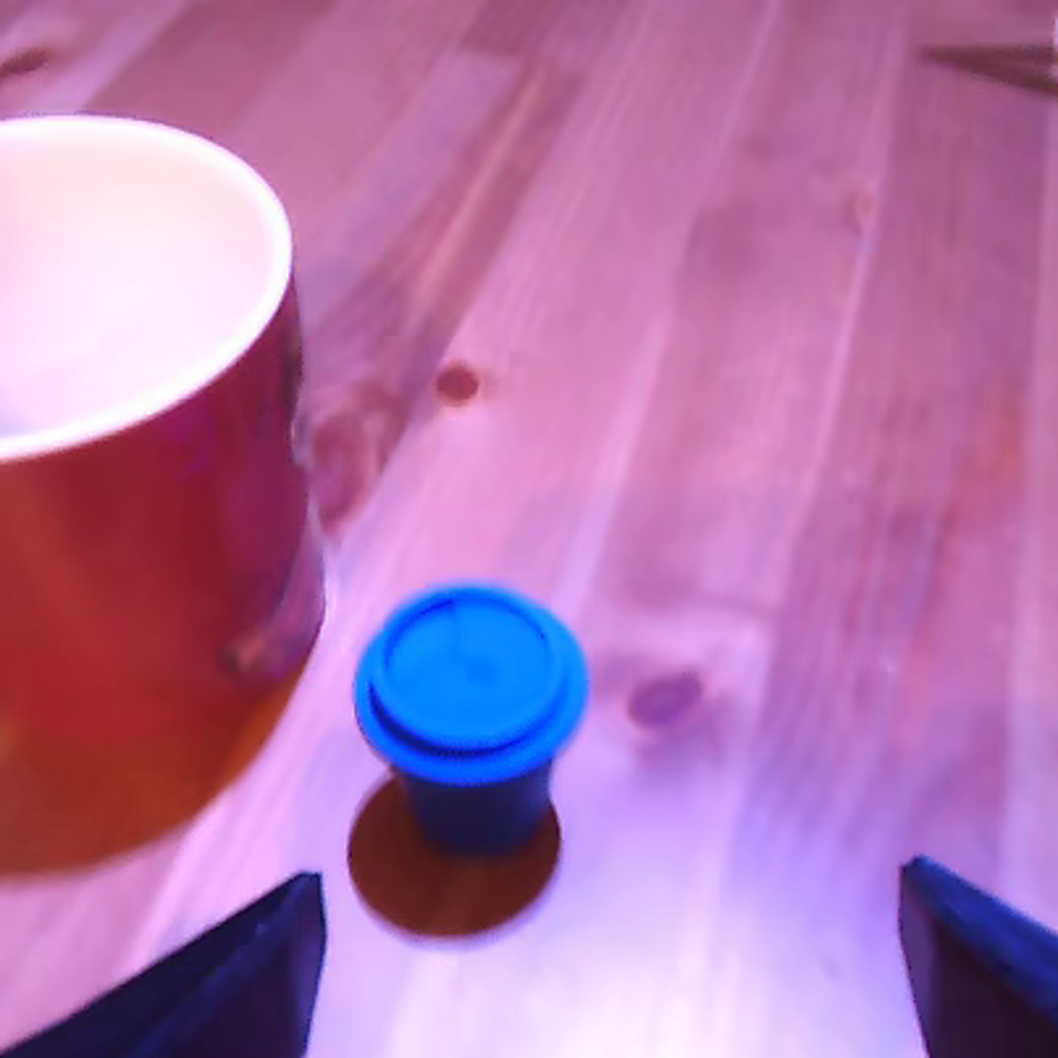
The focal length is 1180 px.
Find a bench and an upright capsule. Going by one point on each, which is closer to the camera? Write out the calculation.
Bench: pixel (946, 526), depth ≈ 26.1 cm
Upright capsule: pixel (471, 689), depth ≈ 17.8 cm
Compare the depths: 17.8 < 26.1
Closer: upright capsule
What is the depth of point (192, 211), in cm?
19.9
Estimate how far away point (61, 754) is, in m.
0.22
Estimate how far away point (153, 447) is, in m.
0.16
